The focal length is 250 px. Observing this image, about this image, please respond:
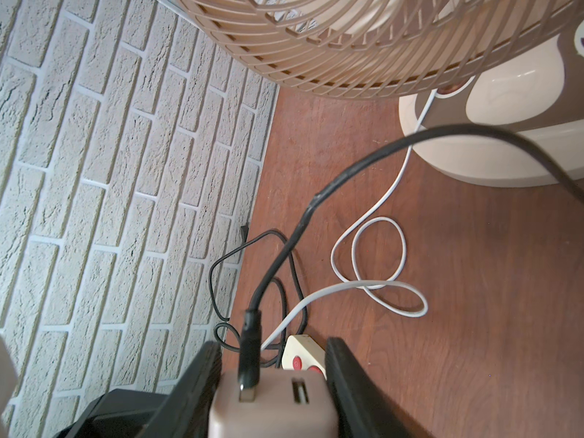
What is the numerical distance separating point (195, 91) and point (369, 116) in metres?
0.39

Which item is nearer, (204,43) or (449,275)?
(449,275)

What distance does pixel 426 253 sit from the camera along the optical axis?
25.1 cm

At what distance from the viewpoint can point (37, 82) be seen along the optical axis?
0.38 metres

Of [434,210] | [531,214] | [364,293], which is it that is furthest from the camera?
[364,293]

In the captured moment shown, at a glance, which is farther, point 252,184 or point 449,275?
point 252,184

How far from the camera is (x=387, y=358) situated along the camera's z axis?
25.9cm

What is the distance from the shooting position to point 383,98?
16.1cm

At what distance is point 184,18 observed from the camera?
0.51m

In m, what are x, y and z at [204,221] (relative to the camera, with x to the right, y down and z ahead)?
(-0.207, 0.005, 0.561)

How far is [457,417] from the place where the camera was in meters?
0.21

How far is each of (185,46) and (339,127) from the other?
0.39m

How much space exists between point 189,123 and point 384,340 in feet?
1.71

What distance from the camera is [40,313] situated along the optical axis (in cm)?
40.3

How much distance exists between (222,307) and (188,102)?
1.479 feet

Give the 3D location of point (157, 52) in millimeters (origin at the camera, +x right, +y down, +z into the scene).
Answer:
(-277, -318, 479)

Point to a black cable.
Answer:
(315,200)

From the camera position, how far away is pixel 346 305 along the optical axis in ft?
1.01
